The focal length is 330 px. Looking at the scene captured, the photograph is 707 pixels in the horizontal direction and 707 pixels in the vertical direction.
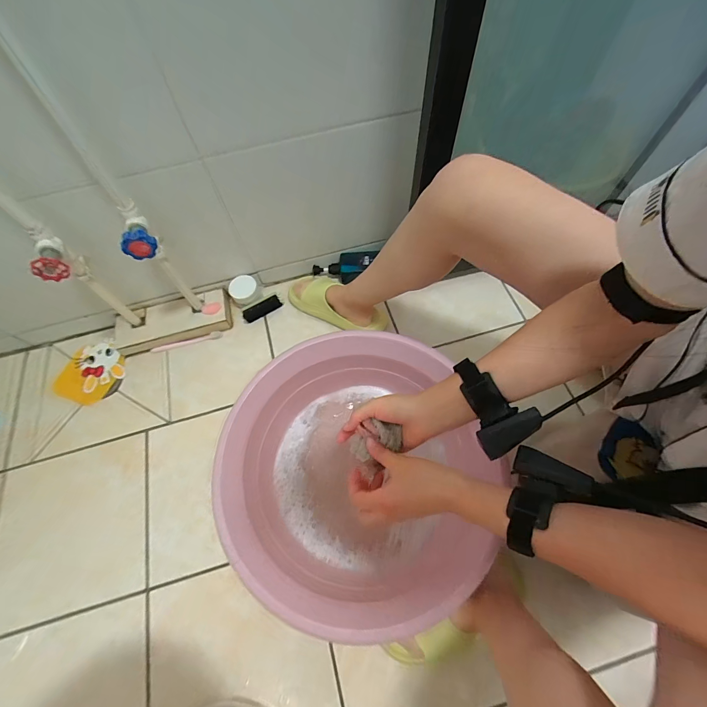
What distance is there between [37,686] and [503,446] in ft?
2.832

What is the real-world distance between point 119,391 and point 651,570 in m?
0.965

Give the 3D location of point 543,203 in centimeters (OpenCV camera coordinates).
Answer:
(21.5, -17.0, 37.7)

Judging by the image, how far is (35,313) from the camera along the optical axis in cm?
78.4

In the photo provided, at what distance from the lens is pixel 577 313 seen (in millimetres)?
311

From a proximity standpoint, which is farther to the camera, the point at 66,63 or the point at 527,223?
the point at 66,63

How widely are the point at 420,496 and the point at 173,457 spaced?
1.938 feet

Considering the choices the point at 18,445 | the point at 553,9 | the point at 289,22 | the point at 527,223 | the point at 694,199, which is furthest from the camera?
the point at 18,445

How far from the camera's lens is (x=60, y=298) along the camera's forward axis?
770mm

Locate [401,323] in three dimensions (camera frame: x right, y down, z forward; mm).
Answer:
(123, -77, 853)

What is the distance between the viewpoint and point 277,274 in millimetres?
897

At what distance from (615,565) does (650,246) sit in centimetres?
24.6

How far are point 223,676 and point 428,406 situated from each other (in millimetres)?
574

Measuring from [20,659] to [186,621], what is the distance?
302 millimetres

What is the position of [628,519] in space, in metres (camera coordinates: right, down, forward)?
(0.230, 0.139, 0.280)

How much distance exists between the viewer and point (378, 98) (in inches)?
22.20

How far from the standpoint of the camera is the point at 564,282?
1.342ft

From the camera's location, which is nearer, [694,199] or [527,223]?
[694,199]

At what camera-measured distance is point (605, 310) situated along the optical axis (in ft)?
1.007

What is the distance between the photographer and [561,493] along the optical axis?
12.87 inches

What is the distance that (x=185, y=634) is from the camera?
1.885 ft

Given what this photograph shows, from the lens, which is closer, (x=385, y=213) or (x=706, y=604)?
(x=706, y=604)

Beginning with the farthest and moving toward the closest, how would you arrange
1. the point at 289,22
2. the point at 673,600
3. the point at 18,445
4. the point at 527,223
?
the point at 18,445, the point at 289,22, the point at 527,223, the point at 673,600
